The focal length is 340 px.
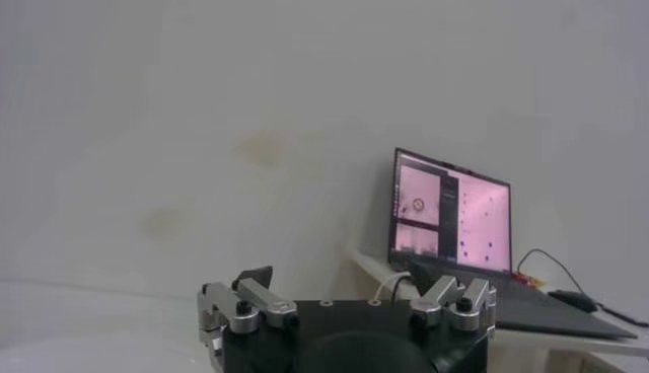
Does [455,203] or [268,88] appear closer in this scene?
[268,88]

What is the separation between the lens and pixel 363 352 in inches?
5.08

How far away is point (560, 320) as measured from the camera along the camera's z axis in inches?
21.35

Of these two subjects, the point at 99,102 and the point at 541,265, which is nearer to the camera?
the point at 99,102

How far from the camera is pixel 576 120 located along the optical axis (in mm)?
994

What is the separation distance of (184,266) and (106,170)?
0.731 feet

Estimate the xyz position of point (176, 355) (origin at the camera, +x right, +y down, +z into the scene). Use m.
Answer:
(-0.210, 0.227, 0.463)

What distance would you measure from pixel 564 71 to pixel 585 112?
0.152 metres

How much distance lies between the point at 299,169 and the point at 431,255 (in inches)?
13.49

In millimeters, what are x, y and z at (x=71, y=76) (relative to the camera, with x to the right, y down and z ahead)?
(-434, -197, 561)

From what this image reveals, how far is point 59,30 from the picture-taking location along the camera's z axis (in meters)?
0.551

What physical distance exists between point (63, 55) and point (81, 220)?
28.1 centimetres

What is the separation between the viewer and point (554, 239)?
100.3cm

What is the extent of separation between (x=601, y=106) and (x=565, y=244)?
1.452 feet

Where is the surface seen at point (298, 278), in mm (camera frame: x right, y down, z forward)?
(-63, 188, 738)

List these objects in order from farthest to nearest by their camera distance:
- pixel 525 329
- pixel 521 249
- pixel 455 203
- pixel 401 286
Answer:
pixel 521 249 → pixel 455 203 → pixel 401 286 → pixel 525 329

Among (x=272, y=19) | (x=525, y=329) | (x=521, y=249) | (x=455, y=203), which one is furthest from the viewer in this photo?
(x=521, y=249)

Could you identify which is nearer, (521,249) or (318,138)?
(318,138)

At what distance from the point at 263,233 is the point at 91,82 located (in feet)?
1.341

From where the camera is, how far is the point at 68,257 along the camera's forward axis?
582 mm

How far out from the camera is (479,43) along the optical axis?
2.758 feet

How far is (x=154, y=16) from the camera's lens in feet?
1.939

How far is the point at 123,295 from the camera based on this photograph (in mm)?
608
